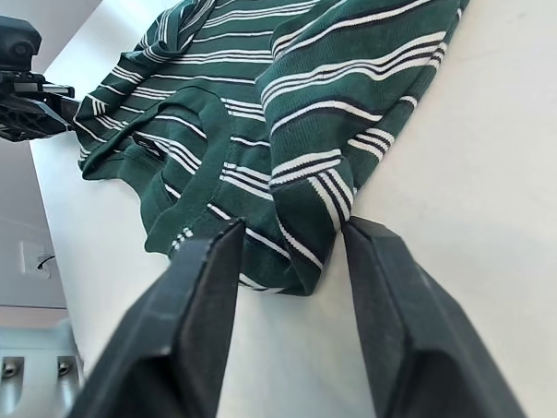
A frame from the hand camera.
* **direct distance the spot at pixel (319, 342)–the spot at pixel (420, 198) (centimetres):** 6
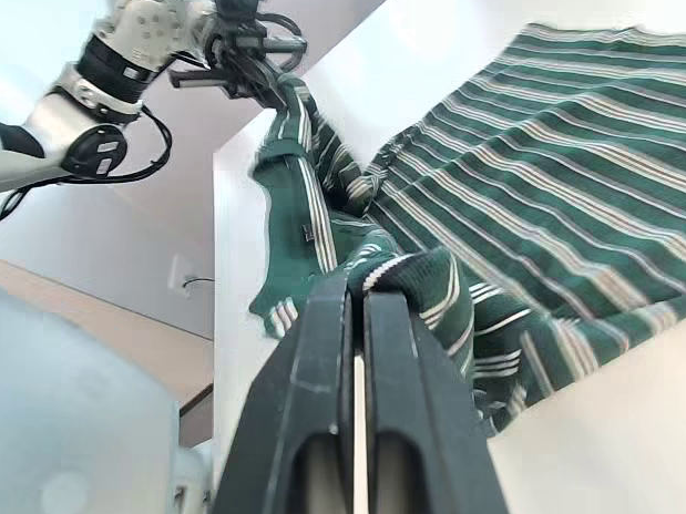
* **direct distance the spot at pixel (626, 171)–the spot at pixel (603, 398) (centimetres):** 14
